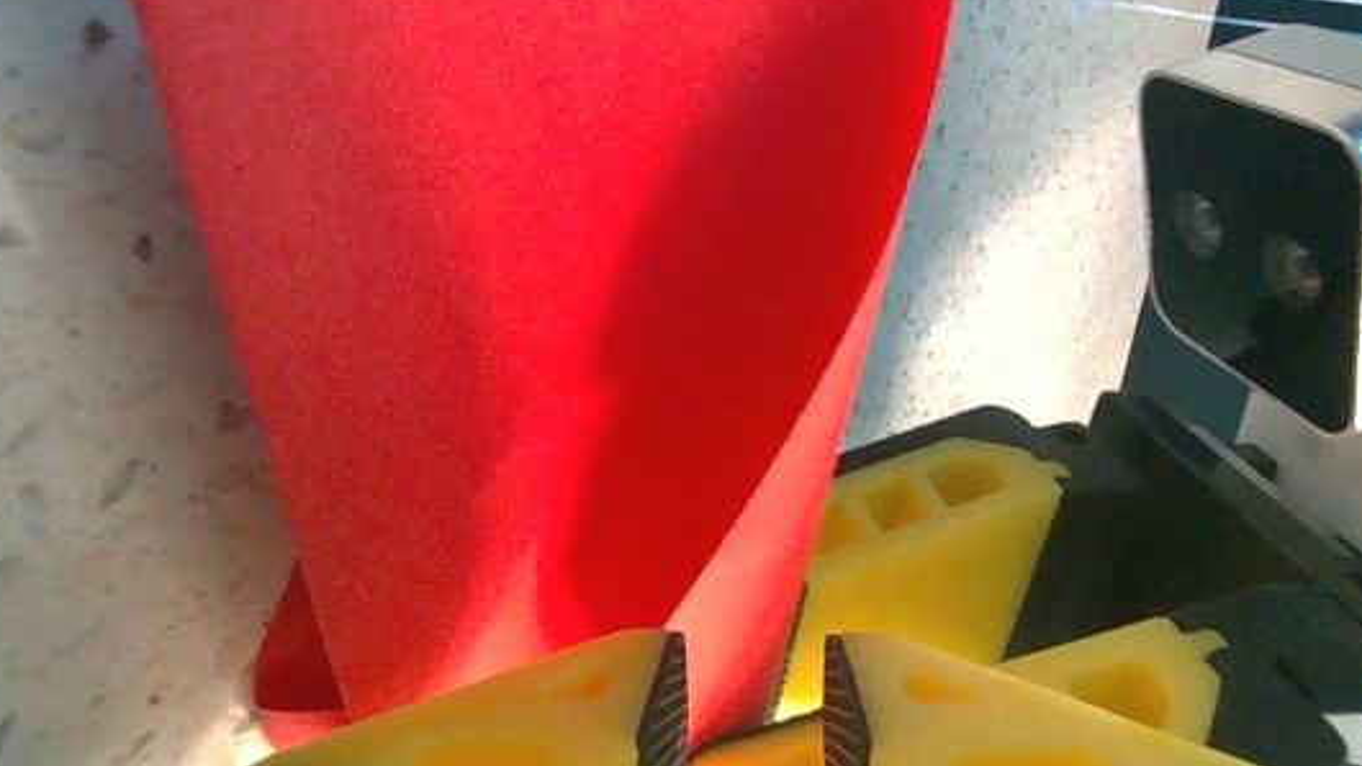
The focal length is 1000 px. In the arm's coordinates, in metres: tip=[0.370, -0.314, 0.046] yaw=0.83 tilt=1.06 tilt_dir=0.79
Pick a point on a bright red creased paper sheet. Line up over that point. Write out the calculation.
Bright red creased paper sheet: at (546, 147)
Spot straight below the gripper: (528, 575)
Offset right in the picture ≈ 0.011 m
Offset up in the picture ≈ 0.044 m
Picture right, in the arm's axes = (cos(yaw), sin(yaw)) = (cos(0.83), sin(0.83)) = (0.675, 0.738)
Picture up, in the arm's axes = (-sin(yaw), cos(yaw)) = (-0.738, 0.675)
Move = offset right · picture right + offset up · picture up = 0.011 · (0.675, 0.738) + 0.044 · (-0.738, 0.675) = (-0.025, 0.038) m
Target = tip + move = (0.370, -0.314) + (-0.025, 0.038) = (0.345, -0.276) m
Length of the move = √((-0.025)² + 0.038²) = 0.045 m
Already lined up (within 0.02 m)? 0.045 ≥ 0.02, so no
